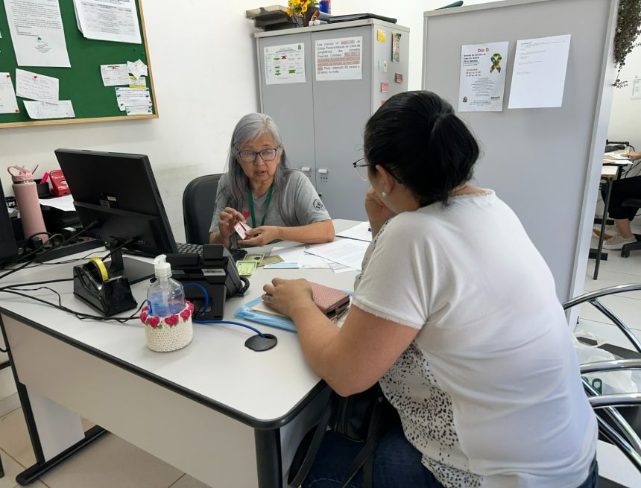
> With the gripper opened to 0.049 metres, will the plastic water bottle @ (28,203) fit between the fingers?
No
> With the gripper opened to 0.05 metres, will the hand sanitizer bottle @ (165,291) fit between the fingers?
No
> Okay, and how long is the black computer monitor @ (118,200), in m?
Roughly 0.41 metres
